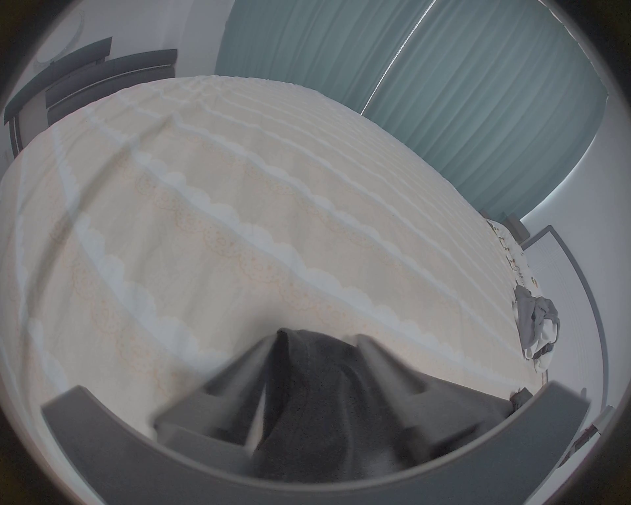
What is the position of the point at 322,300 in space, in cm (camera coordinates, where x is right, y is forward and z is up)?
(0.5, 10.8, -3.1)

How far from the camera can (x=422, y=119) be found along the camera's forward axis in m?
0.93

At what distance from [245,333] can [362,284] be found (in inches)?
3.53

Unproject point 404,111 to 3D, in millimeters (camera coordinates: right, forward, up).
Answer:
(661, 944, 1039)

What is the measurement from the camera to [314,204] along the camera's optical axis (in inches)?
6.26

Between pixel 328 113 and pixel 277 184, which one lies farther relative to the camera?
pixel 328 113

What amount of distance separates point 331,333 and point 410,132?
1520 mm

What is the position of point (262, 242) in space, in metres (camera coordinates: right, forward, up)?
(-0.036, 0.114, 0.007)

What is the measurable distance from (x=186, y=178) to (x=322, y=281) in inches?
5.46

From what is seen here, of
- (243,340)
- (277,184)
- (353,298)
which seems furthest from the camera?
(277,184)

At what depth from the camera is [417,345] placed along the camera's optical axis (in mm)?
119

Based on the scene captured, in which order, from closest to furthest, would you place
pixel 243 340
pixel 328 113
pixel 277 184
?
pixel 243 340 < pixel 277 184 < pixel 328 113

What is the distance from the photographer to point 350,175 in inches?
9.02

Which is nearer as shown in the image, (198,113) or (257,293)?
(257,293)

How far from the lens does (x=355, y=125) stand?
50.6 cm

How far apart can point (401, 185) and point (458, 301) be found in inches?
9.51

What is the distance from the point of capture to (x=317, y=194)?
0.17 meters

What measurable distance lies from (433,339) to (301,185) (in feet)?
0.65

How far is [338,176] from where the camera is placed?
0.21 m

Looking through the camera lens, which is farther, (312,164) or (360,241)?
(312,164)

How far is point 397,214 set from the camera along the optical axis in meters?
0.22

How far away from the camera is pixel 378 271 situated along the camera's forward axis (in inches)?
5.73

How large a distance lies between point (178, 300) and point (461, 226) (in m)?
0.60
